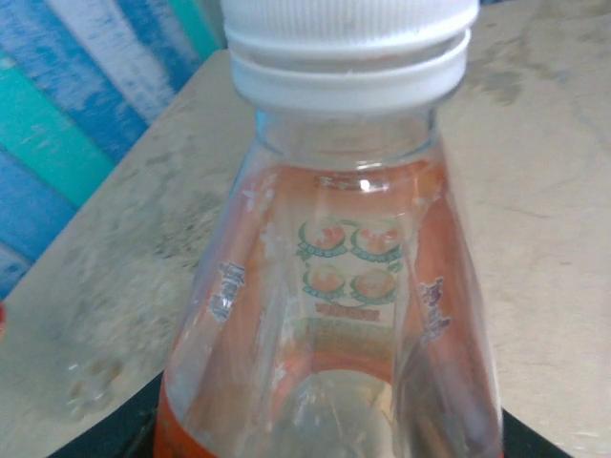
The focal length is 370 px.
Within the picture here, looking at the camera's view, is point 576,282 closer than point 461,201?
Yes

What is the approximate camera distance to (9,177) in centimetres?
47.7

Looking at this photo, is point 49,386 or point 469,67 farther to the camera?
point 469,67

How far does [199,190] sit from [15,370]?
270 millimetres

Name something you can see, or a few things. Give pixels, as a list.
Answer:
- white cap (349, 43)

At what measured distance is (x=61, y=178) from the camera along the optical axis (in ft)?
1.743

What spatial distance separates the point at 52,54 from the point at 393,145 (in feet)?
1.581

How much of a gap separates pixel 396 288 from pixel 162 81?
590 millimetres

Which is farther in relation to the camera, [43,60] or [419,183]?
[43,60]

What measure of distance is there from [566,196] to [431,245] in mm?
113

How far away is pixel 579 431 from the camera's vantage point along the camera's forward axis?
205 mm

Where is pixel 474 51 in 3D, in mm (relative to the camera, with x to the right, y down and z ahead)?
(204, -219, 452)

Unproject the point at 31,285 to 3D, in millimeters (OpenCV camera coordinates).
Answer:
(-347, 71, 464)

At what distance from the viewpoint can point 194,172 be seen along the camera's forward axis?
1.626 ft

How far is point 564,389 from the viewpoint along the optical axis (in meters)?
0.218

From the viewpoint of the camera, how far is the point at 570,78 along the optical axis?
37.0 cm

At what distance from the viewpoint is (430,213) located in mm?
329

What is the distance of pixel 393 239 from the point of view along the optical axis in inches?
12.34
